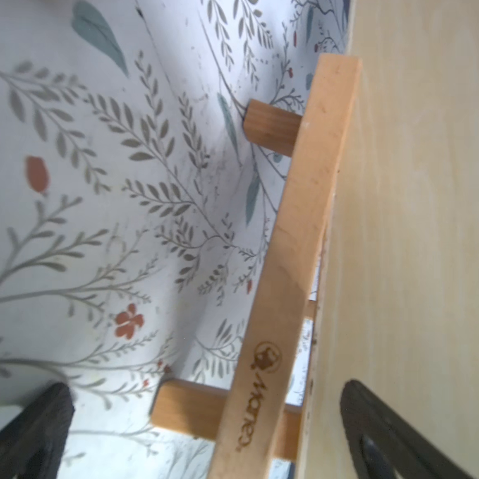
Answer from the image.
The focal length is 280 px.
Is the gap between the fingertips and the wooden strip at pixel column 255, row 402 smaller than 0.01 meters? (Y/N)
N
